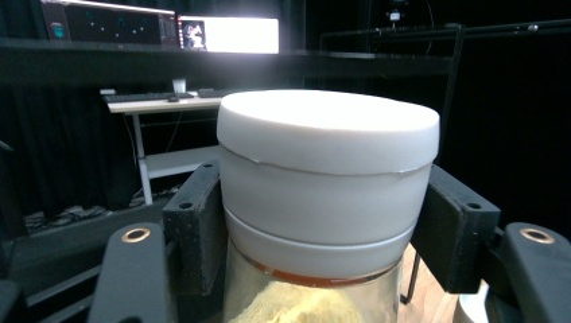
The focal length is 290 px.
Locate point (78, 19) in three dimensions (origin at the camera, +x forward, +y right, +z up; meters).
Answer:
(1.327, -0.947, 0.653)

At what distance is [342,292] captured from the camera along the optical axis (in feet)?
0.230

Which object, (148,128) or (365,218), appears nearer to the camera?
(365,218)

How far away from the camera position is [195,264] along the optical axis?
7.3 cm

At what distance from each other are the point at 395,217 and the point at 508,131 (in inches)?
49.64

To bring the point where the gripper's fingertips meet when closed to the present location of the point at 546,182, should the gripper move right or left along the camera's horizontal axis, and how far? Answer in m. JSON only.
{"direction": "right", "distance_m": 0.882}

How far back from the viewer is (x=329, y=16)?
157.6 cm

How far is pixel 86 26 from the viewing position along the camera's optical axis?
53.12 inches

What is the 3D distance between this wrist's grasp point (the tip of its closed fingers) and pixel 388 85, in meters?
1.419

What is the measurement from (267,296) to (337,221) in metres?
0.028

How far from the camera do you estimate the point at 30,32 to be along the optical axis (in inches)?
56.05

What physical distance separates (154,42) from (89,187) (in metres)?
0.911

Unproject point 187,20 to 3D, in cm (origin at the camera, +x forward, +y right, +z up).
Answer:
(162.3, -54.6, 78.8)

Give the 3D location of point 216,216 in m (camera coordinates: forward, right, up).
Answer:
(0.084, -0.020, -0.015)

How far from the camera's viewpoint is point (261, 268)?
7.2 cm

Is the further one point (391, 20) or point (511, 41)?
point (391, 20)

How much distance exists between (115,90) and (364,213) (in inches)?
70.17

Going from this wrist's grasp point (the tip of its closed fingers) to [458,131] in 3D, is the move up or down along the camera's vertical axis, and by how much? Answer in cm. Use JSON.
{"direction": "up", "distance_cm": 13.3}

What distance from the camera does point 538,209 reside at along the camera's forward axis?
102.6 centimetres

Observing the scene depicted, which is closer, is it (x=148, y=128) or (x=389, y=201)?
(x=389, y=201)

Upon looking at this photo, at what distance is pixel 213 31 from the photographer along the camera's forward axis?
1699mm

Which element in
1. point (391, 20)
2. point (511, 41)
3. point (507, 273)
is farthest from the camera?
point (391, 20)

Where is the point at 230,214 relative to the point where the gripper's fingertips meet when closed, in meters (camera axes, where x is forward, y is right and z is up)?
(-0.038, -0.024, -0.006)

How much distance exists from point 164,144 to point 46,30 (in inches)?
28.66

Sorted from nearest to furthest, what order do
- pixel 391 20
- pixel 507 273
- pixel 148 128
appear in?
pixel 507 273 → pixel 391 20 → pixel 148 128

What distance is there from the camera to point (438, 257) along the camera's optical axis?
0.078m

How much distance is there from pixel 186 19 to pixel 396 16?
1.103m
